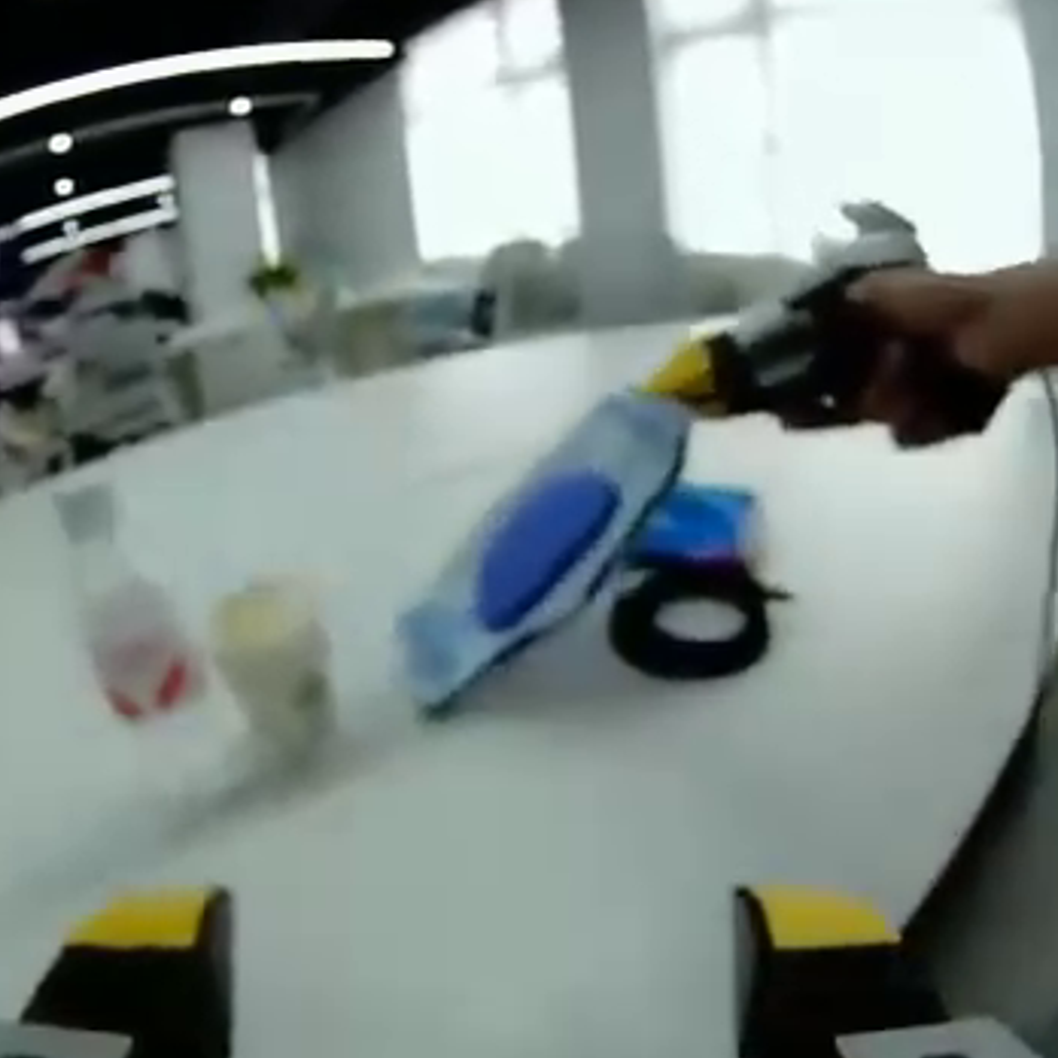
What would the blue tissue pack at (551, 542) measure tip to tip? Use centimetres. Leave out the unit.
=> 22.0
